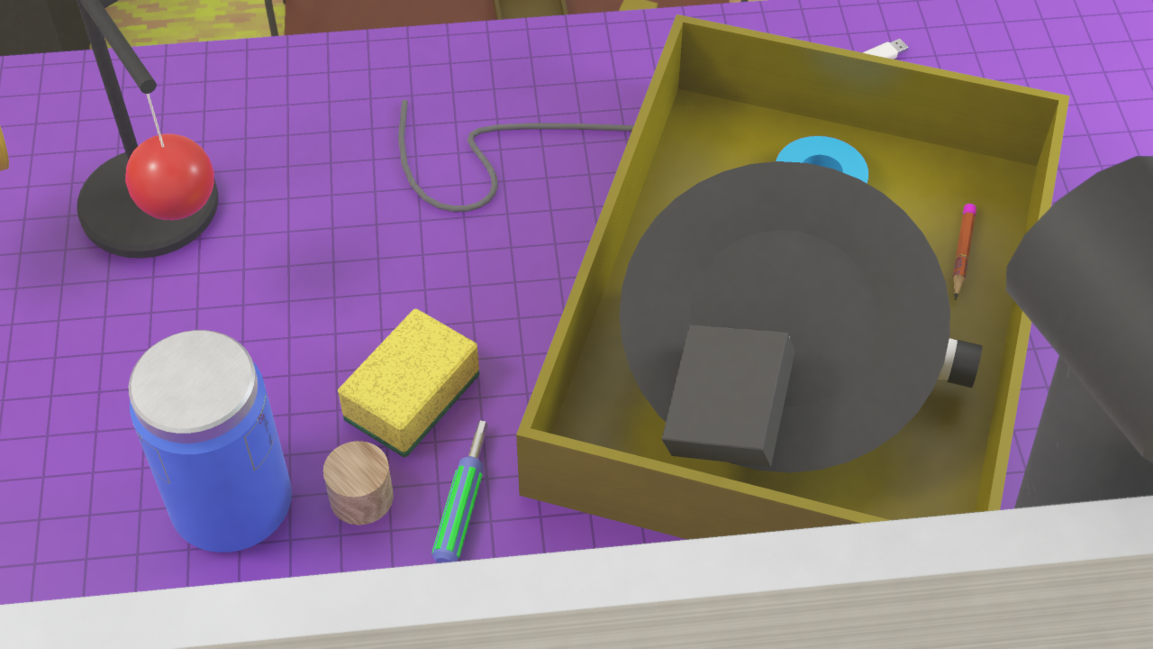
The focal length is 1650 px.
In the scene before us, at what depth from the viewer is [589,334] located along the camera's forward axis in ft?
3.85

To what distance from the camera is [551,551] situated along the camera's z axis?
42.26 inches

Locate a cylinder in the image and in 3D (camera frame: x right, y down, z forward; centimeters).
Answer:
[358, 482], at (-14.0, 10.2, 106.2)

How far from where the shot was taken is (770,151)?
1.28 metres

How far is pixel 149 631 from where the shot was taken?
0.49 meters

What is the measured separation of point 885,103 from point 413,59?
381mm

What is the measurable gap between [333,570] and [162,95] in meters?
0.46

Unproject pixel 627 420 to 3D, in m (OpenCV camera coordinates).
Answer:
(0.035, 0.066, 1.130)

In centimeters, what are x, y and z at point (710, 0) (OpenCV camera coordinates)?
(21.9, -53.0, 269.6)

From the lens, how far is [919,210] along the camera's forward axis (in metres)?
1.24

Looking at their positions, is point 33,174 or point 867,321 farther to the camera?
point 33,174

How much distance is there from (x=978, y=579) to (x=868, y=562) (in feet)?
0.12

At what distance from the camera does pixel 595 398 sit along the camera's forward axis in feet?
3.74

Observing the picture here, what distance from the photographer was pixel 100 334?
1.18 meters

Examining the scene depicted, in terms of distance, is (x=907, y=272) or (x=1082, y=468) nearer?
(x=1082, y=468)

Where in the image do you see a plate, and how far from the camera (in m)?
[800,284], 1.105 m

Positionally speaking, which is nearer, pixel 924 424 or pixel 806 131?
pixel 924 424

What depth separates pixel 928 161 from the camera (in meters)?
1.27

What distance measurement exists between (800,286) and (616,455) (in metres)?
0.18
